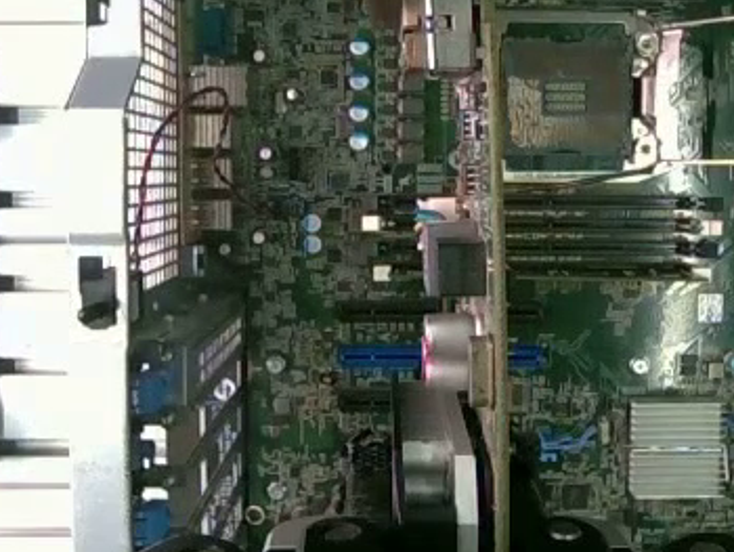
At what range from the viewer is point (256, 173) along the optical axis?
0.368 metres

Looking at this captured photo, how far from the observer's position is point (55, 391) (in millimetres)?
407

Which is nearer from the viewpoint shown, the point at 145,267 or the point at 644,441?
the point at 145,267

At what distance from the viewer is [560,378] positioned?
0.376 m

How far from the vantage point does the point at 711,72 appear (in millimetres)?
356

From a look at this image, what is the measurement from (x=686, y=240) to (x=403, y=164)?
131 millimetres

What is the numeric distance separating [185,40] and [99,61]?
0.362ft

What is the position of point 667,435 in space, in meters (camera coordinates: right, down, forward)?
(0.136, 0.072, 0.372)

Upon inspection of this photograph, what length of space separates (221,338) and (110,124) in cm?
12.4

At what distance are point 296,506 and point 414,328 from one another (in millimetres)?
99

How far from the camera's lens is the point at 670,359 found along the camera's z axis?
0.373 meters

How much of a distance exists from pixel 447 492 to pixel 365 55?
0.272 m

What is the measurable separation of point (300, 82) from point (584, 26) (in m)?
0.128

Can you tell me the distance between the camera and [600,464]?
37.9cm

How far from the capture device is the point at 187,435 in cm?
28.9

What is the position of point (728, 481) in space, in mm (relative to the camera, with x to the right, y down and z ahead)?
(164, 93, 372)

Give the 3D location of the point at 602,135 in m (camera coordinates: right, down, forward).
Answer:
(0.105, -0.063, 0.360)

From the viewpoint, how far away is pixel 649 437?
1.222 ft

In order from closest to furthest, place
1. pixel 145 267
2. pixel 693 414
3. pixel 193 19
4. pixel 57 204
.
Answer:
pixel 145 267, pixel 193 19, pixel 693 414, pixel 57 204

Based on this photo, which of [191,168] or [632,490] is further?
[632,490]

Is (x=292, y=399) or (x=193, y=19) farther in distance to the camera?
(x=292, y=399)

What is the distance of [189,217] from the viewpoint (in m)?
0.349

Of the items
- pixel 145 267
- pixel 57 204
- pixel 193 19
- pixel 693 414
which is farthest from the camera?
pixel 57 204
